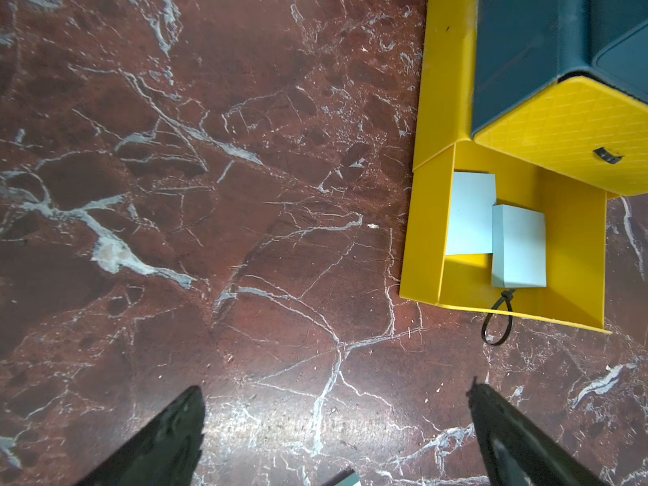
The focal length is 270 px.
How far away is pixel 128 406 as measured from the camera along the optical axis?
19.2cm

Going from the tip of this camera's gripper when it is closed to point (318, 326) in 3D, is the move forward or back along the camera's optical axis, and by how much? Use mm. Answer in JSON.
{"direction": "forward", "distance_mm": 136}

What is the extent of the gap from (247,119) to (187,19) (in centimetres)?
8.9

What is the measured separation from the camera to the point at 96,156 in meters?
0.203

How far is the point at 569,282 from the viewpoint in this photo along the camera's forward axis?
0.885 feet

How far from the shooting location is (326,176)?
0.247m

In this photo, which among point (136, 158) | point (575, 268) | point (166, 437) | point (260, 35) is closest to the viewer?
point (166, 437)

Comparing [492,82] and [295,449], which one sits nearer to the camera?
[492,82]

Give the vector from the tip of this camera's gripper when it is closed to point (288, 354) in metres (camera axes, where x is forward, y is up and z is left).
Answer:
(0.127, -0.034, 0.033)

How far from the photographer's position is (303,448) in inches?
8.57

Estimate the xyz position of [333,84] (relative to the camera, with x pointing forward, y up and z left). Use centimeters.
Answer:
(25.9, 14.2, -1.0)

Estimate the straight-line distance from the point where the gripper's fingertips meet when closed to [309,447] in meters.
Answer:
0.162

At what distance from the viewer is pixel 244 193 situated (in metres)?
0.227

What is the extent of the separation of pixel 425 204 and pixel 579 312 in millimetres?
193

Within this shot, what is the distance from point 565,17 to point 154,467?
24.6 cm

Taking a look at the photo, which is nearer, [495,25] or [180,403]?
[180,403]

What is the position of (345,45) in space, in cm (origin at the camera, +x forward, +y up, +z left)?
(26.7, 18.2, -2.2)

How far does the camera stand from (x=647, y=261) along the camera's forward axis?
362 millimetres

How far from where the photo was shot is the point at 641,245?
0.362m

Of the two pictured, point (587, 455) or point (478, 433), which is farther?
point (587, 455)

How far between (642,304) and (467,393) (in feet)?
1.026

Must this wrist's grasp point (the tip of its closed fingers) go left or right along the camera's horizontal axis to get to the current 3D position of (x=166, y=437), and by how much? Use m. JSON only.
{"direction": "left", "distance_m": 0.048}

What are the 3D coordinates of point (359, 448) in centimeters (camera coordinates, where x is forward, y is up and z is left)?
(22.9, -16.3, -3.0)

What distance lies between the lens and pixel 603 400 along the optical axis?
1.019 ft

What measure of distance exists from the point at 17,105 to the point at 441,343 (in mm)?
375

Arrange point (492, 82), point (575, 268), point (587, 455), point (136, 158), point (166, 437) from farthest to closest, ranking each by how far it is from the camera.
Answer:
point (587, 455) → point (575, 268) → point (136, 158) → point (492, 82) → point (166, 437)

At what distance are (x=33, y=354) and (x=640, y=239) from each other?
2.177 feet
